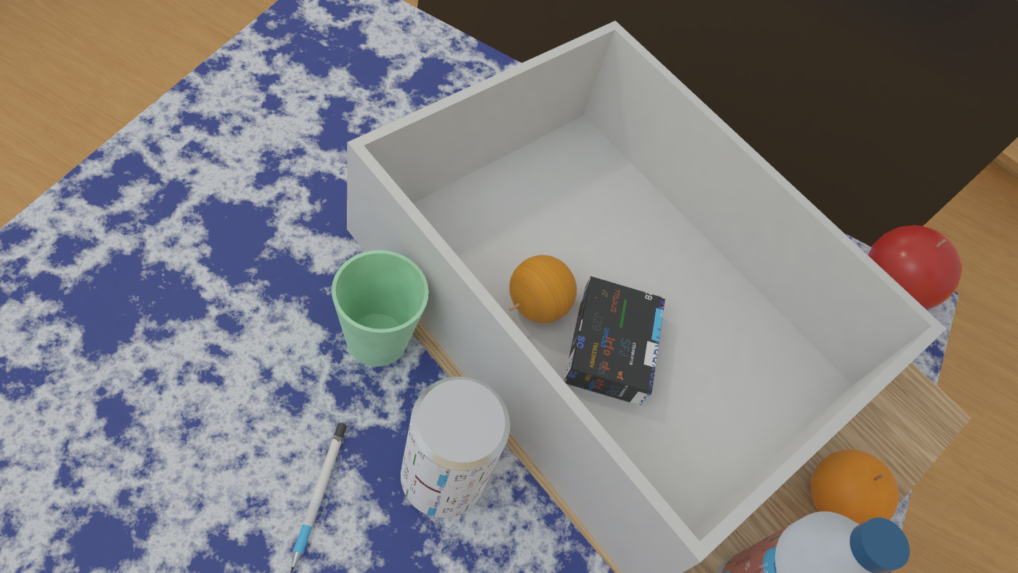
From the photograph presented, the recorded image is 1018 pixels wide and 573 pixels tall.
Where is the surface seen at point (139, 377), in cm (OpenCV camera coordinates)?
(-29.0, 7.2, 62.2)

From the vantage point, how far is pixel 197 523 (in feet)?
1.885

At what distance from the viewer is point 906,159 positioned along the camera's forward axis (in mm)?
1019

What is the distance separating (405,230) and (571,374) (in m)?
0.183

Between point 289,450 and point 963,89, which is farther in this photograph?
point 963,89

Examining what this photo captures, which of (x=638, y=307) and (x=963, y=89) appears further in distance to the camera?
(x=963, y=89)

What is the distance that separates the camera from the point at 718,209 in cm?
75.7

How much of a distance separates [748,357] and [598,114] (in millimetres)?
294

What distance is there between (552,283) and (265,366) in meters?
0.245

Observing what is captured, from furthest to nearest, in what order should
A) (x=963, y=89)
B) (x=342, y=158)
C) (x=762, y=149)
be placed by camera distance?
(x=762, y=149) → (x=963, y=89) → (x=342, y=158)

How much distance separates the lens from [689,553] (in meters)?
0.506

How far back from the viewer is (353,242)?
721mm

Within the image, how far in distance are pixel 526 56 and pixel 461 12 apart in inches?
4.67

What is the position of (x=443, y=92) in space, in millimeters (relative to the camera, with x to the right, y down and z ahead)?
(-69, -205, 836)

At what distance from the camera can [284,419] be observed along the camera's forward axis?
0.625 meters

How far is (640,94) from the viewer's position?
765 millimetres

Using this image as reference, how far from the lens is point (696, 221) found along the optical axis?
31.10 inches
